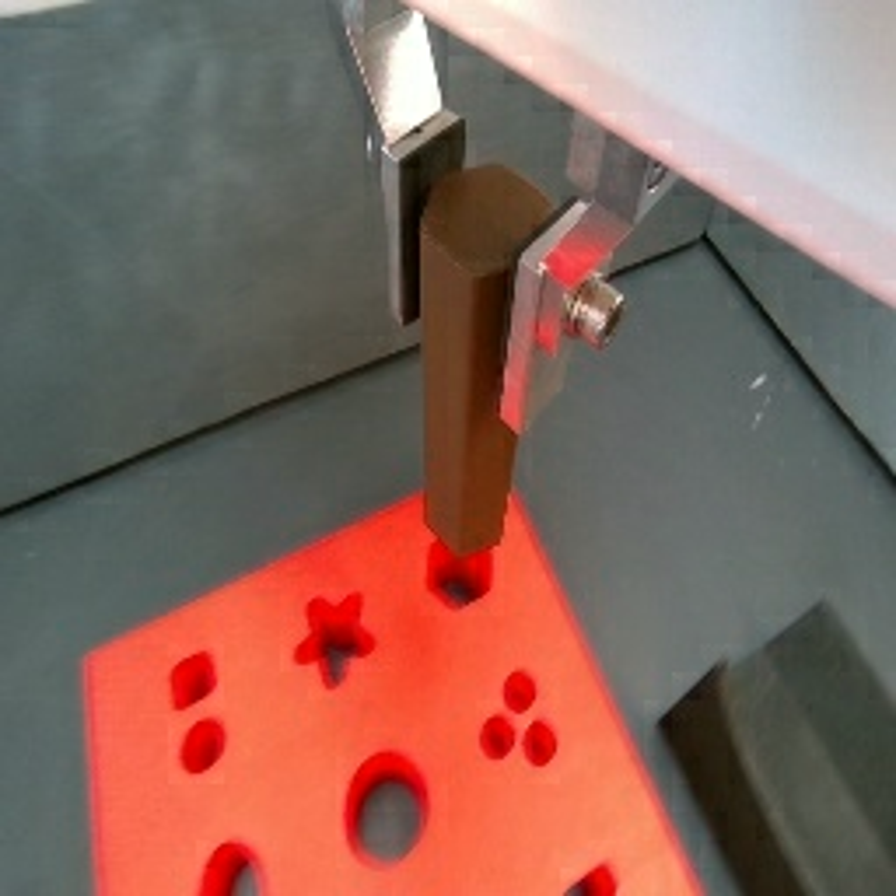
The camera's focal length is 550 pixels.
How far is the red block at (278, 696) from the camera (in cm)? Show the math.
Physical span ≈ 24.9 cm
Opposite edges: (89, 696), (607, 696)
Span in pixels = 607 − 89 = 518 px
Depth = focal length × physical span ÷ span in pixels = 550 × 24.9 ÷ 518 = 26.4 cm
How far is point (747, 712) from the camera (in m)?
0.308
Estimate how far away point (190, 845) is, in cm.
23.3
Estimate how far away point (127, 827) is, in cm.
23.5
